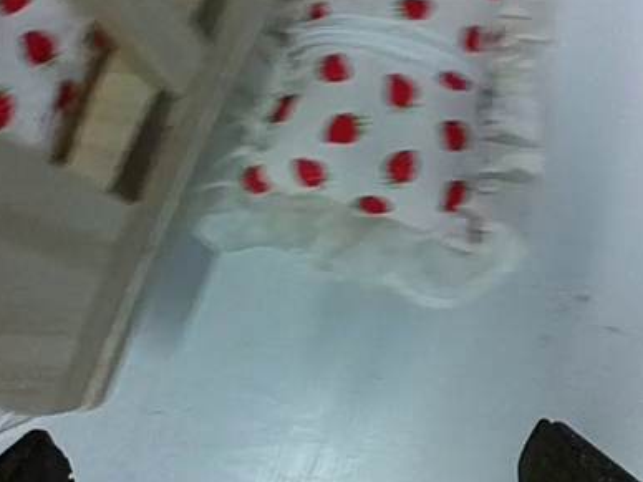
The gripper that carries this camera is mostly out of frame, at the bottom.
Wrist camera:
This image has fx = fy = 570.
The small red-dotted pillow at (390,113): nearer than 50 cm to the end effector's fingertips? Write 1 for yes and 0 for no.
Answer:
1
